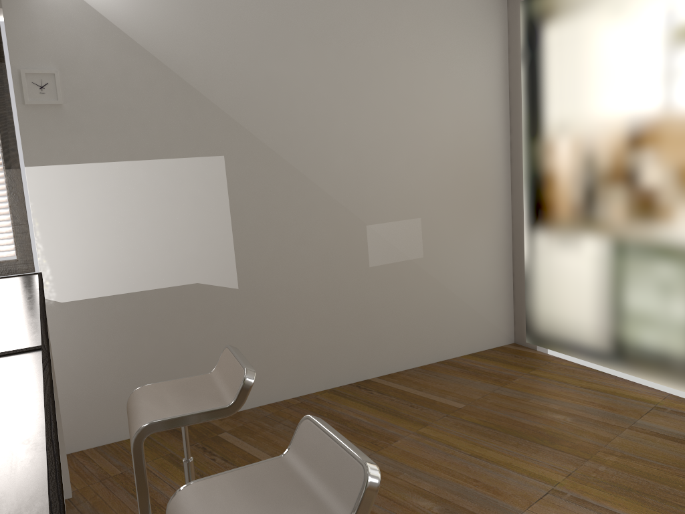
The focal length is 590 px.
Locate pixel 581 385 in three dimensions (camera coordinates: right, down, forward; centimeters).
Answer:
(160, 85, 396)

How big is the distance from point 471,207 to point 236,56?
209 cm

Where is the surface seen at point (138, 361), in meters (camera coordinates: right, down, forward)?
(-1.22, 0.63, 3.55)

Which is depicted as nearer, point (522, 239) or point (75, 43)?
point (75, 43)

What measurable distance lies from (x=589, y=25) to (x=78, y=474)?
412 cm

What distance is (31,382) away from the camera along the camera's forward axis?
1.24m

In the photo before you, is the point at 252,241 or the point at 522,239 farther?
the point at 522,239

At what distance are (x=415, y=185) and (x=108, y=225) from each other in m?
2.12

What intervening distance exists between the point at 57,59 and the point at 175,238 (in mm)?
1151

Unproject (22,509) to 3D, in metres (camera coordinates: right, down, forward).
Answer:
(-0.41, 0.32, 0.75)

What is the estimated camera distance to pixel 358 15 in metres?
3.98

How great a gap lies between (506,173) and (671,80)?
4.74ft

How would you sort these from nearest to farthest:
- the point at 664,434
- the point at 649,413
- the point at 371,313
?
the point at 664,434, the point at 649,413, the point at 371,313

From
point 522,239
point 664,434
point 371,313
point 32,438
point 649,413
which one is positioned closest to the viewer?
point 32,438

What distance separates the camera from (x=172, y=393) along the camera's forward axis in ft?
7.27

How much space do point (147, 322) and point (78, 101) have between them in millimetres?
1311

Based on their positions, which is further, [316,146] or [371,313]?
[371,313]

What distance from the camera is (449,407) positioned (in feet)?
12.3

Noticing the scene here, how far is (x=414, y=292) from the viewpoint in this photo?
442cm

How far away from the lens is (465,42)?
440 cm

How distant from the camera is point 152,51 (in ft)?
11.2

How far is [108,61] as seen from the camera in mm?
3308

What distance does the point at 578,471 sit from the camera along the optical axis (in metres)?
2.89
